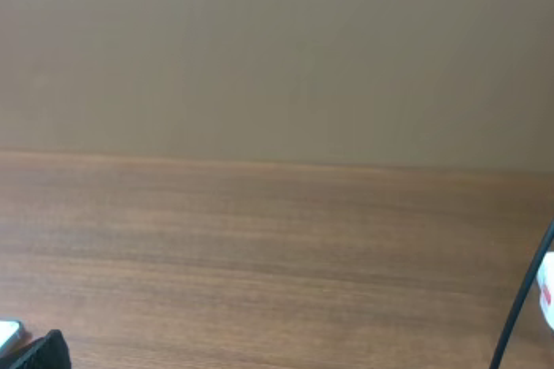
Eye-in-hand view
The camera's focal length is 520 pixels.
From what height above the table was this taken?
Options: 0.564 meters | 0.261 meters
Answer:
0.261 meters
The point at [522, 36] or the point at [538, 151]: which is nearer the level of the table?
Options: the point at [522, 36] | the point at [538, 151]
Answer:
the point at [538, 151]
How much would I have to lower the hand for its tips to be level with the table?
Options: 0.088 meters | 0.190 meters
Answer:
0.190 meters
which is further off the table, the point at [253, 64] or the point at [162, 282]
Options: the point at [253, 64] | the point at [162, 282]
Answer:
the point at [253, 64]
